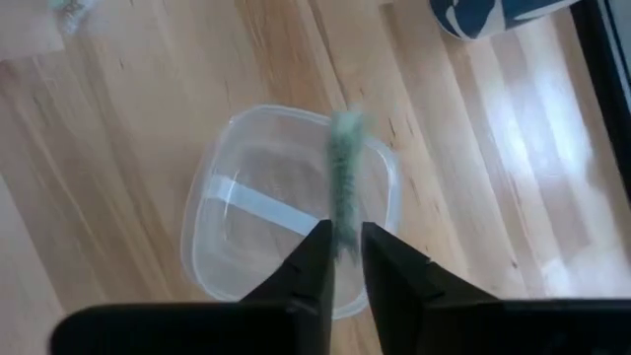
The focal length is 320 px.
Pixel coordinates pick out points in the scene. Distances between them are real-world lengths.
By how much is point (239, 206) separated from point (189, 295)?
5.1cm

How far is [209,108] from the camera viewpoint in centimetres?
17.2

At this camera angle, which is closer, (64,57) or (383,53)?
(64,57)

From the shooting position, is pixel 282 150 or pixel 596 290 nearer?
pixel 282 150

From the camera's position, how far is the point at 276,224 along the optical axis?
180 mm

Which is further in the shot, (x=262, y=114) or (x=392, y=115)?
(x=392, y=115)

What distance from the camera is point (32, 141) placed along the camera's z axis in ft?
0.481

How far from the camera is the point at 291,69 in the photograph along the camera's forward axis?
0.617 ft

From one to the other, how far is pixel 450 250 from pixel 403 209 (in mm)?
45

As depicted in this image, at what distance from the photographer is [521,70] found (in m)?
0.246

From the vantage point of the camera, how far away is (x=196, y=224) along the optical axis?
166mm

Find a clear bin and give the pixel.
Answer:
(258, 213)

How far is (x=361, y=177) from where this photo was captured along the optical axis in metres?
0.197

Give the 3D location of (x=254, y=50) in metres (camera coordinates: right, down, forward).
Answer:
(-0.037, -0.073, 0.182)

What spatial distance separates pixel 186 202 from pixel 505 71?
0.241 metres

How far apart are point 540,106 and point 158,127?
0.272 meters

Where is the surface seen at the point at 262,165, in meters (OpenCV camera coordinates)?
(-0.032, -0.008, 0.179)

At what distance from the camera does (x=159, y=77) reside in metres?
0.166
